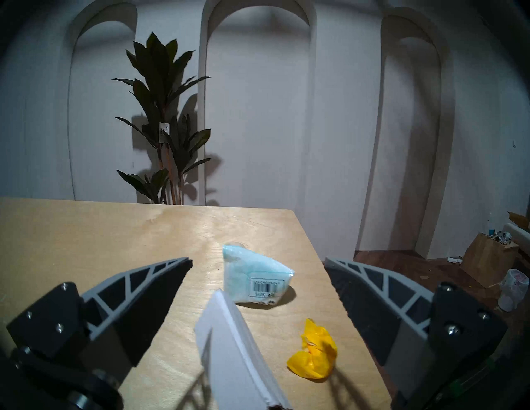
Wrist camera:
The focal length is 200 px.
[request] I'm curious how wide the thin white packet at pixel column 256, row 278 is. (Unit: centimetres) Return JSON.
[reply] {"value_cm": 7.3}
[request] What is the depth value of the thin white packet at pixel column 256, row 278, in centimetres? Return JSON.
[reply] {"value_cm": 21.7}
